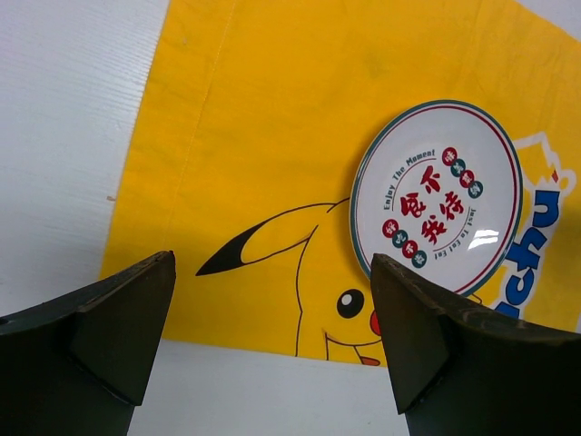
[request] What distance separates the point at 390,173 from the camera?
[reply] Looks like 13.1 inches.
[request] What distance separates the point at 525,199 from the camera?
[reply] Looks like 15.5 inches.
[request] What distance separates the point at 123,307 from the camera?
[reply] Looks like 4.1 inches.
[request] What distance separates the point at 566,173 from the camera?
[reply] Looks like 16.1 inches.
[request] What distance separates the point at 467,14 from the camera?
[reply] Looks like 13.3 inches.
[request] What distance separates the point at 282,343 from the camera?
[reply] Looks like 13.0 inches.
